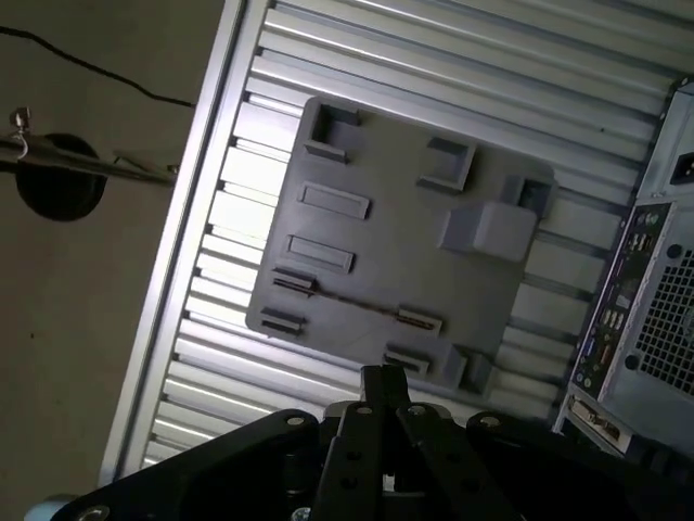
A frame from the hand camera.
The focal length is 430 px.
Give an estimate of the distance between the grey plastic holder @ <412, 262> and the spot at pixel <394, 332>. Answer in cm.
6.2 centimeters
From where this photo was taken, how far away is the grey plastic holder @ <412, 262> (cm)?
36.4 centimeters
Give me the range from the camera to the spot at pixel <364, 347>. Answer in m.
0.370 meters
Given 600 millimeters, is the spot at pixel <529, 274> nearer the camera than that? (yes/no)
yes
